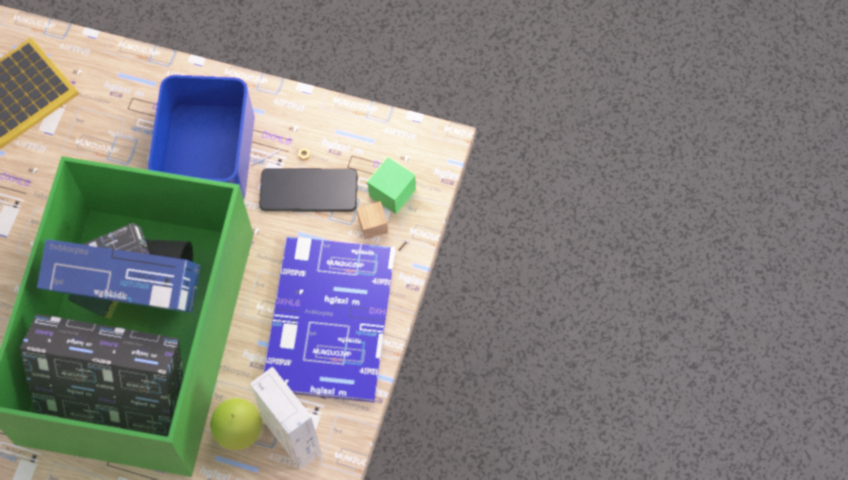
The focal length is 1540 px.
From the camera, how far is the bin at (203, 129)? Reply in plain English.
Approximately 2.39 m.
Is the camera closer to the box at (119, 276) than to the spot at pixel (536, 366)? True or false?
true
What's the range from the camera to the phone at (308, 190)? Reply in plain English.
2.34 m from the camera.
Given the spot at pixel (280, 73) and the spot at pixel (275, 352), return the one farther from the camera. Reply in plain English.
The spot at pixel (280, 73) lies farther out.
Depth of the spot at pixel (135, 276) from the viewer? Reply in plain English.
About 2.08 m from the camera.
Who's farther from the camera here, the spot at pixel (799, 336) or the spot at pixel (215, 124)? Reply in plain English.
The spot at pixel (799, 336) is the farther one.
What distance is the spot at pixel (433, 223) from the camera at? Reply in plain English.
It's 2.32 m away.
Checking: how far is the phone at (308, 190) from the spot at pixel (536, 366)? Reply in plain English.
Best guess: 0.74 m.
